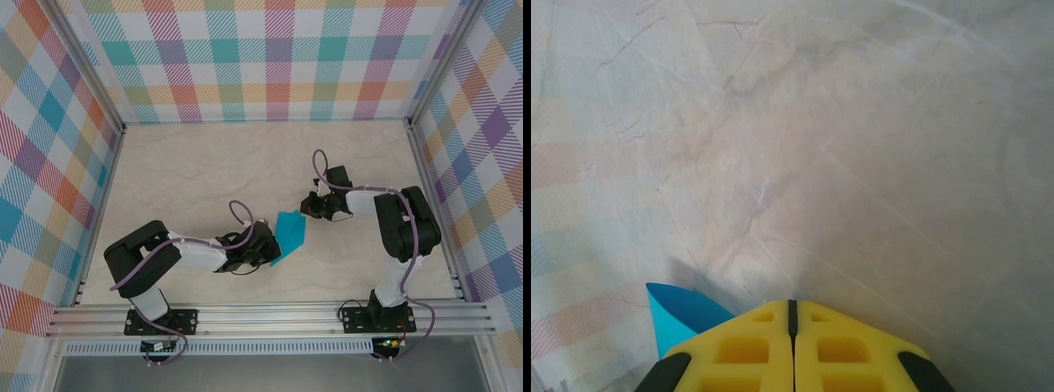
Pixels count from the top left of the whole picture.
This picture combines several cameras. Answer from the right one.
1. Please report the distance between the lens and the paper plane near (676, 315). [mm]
117 millimetres.
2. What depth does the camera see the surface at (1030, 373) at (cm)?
5.9 centimetres.
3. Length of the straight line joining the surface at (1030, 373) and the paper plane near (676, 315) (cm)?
10.4 centimetres.
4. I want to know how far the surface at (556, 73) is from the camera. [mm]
190 millimetres.
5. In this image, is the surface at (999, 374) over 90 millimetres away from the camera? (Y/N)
N.
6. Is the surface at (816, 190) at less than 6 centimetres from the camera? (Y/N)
N.
